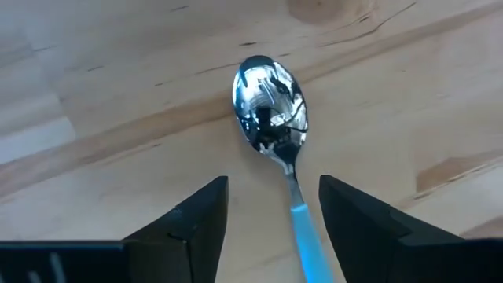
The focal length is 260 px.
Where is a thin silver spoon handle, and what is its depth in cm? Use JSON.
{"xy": [317, 266], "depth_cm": 13.2}
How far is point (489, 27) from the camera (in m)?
0.126
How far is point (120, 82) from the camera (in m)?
0.092
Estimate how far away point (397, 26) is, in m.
0.113
